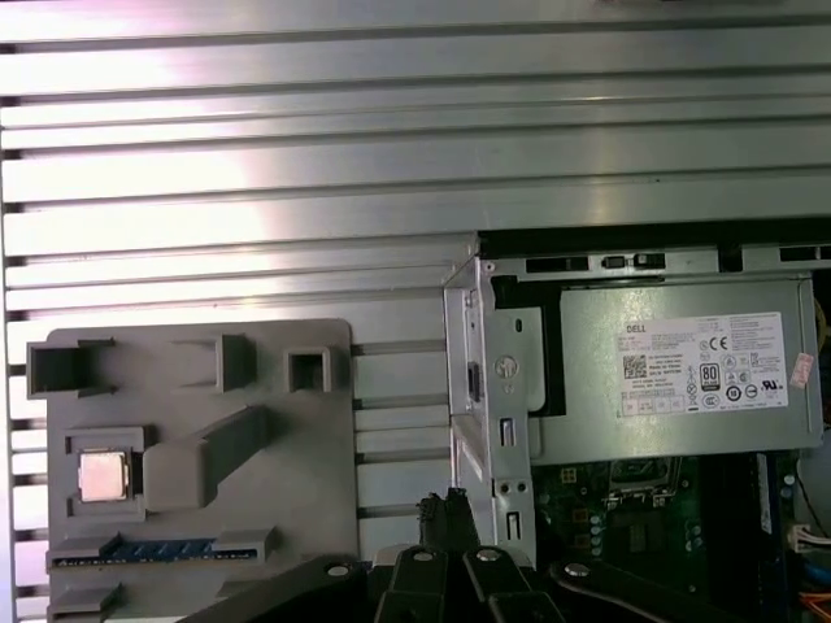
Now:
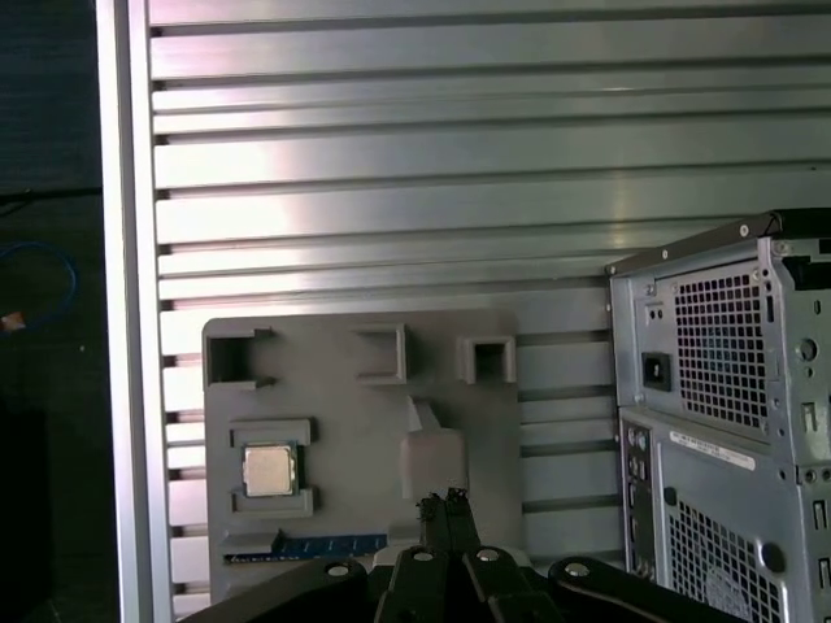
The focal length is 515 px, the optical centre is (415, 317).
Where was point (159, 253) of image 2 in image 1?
[7, 265]
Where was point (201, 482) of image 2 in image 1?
[44, 487]
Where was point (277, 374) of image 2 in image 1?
[118, 382]
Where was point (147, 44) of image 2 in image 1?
out of view
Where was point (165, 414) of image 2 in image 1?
[11, 422]
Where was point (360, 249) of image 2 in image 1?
[202, 261]
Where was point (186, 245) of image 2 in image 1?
[35, 257]
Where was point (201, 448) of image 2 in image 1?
[44, 454]
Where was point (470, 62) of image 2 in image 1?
[313, 79]
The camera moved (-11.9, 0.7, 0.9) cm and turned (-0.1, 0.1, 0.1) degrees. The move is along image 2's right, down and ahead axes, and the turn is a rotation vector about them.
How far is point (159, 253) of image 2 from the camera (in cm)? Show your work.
Match in image 1: (7, 265)
Lens distortion: small
Corrected for the turn = (7, 265) rotated by (0.1, -0.1, -0.1) degrees = (5, 265)
Disparity in x = 5 - 159 = -154 px
Pixels from centre = 5 - 415 = -410 px
Depth = (focal length · move right - pixels from centre · move ahead) / disparity = (515 · (-11.9) - (-410) · 0.9) / (-154) = (-6128.5 - (-369)) / (-154) = -5759.5 / (-154) = 37.4 cm
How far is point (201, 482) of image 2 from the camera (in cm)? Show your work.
Match in image 1: (44, 487)
Lens distortion: small
Corrected for the turn = (44, 487) rotated by (0.1, -0.1, -0.1) degrees = (43, 487)
Disparity in x = 43 - 201 = -158 px
Pixels from centre = 43 - 415 = -372 px
Depth = (focal length · move right - pixels from centre · move ahead) / disparity = (515 · (-11.9) - (-372) · 0.9) / (-158) = (-6128.5 - (-334.8)) / (-158) = -5793.7 / (-158) = 36.7 cm
